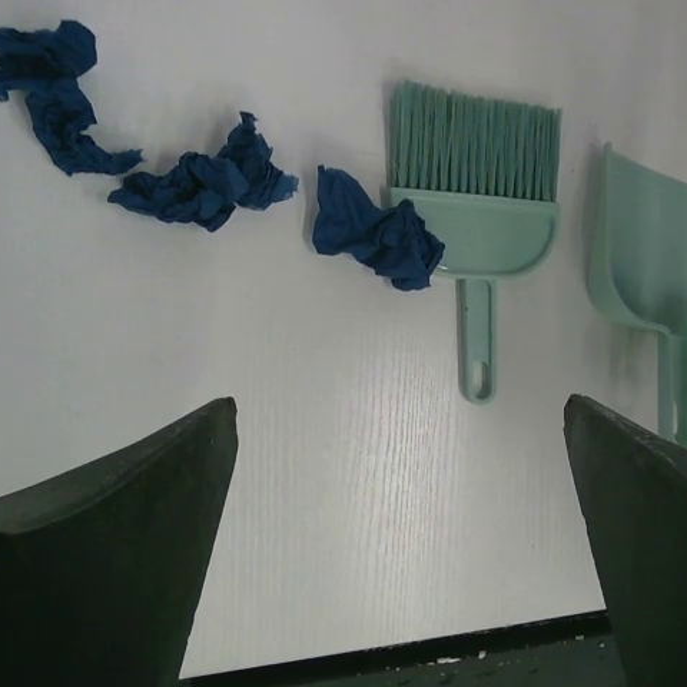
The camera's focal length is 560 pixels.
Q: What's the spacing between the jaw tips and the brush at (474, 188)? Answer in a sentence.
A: The brush at (474, 188) is located 24.2 centimeters from the end effector's fingertips.
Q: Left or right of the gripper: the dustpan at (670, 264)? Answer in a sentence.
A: Relative to the end effector, the dustpan at (670, 264) falls on the right.
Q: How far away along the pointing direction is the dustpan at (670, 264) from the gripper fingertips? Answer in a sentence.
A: Counting only the direction the gripper points, the dustpan at (670, 264) is ahead of the jaw tips by 23.1 centimeters.
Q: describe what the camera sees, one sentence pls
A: A gripper's dark fingers are over a white surface with crumpled dark blue paper or cloth pieces, a green hand brush and a matching dustpan at the right edge.
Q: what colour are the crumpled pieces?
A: dark blue
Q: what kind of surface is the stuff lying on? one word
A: Table
